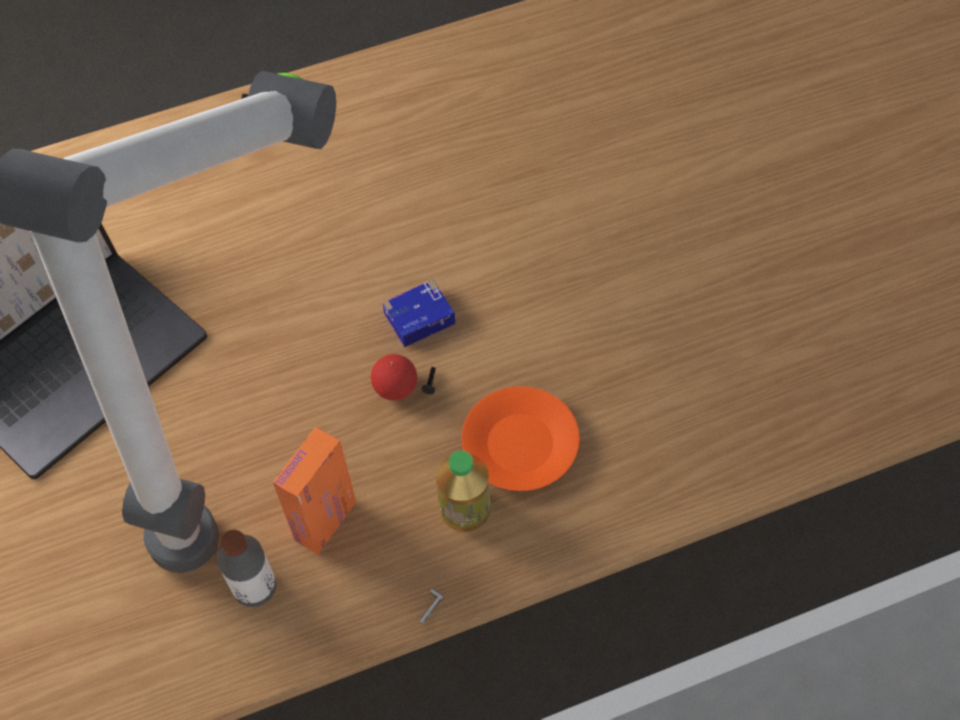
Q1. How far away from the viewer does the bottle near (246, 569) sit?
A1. 1.61 m

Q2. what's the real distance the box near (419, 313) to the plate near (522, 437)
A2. 0.24 m

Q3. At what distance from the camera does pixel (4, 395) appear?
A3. 1.86 m

